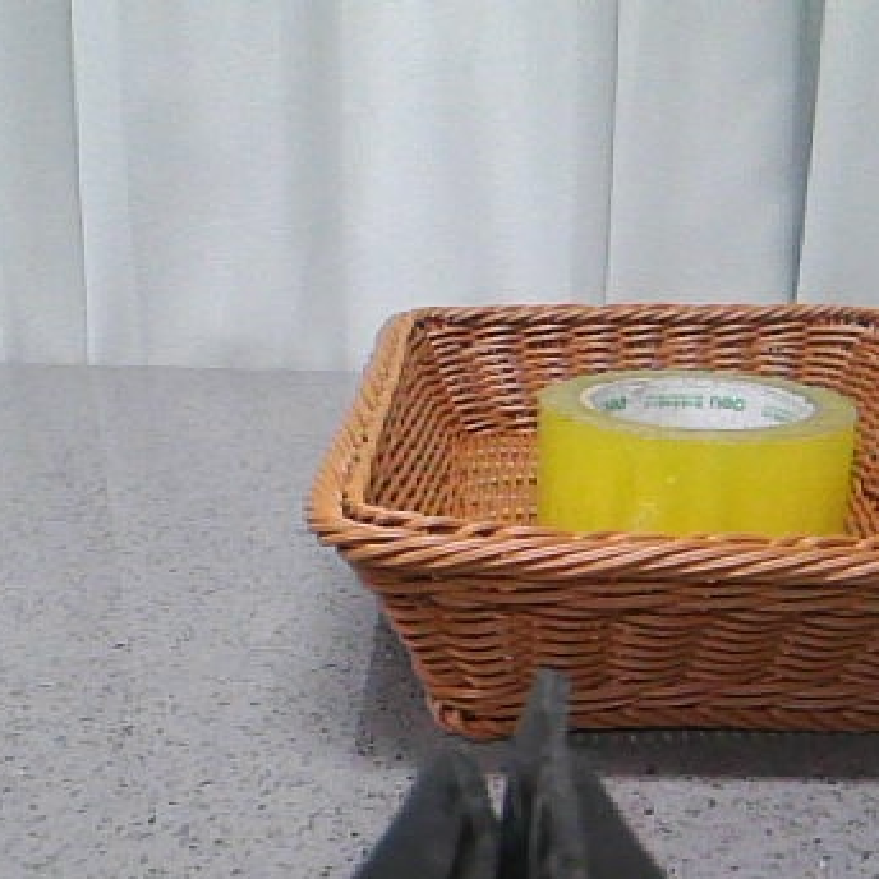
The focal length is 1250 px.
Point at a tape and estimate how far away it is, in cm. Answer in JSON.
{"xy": [673, 453], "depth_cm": 39.4}
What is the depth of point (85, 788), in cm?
31.5
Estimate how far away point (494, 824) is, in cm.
10.5
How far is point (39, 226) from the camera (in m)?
0.746
